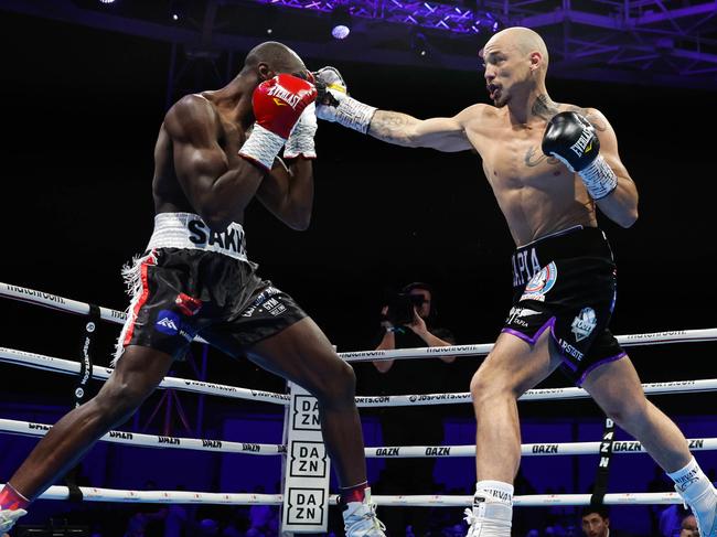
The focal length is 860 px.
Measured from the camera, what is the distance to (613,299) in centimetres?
273

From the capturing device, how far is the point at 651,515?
30.7ft

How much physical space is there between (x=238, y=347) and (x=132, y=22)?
767 cm

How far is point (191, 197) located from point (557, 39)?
8188 millimetres

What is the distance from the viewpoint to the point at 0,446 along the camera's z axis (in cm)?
932

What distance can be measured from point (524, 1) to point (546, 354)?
25.3 ft

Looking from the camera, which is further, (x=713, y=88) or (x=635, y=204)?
(x=713, y=88)

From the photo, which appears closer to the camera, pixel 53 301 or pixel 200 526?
pixel 53 301

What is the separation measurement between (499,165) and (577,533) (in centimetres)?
457

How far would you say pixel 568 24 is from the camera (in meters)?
9.47

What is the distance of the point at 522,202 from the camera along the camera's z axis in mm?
2758

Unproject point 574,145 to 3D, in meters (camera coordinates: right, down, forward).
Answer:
(0.61, -0.35, 2.44)

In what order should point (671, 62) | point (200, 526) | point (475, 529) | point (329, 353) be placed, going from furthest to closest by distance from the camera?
1. point (671, 62)
2. point (200, 526)
3. point (329, 353)
4. point (475, 529)

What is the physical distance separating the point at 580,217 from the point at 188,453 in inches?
333

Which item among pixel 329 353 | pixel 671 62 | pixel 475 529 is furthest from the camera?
pixel 671 62

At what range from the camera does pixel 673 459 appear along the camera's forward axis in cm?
279

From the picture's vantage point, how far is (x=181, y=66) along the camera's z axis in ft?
35.3

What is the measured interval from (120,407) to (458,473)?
9156 millimetres

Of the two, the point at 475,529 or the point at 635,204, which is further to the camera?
the point at 635,204

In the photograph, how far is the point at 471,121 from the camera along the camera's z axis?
3.01 m

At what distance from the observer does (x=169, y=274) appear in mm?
2566

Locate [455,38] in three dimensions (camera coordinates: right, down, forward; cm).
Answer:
(106, -253, 948)

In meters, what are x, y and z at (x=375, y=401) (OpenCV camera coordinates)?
(0.08, 0.60, 3.89)
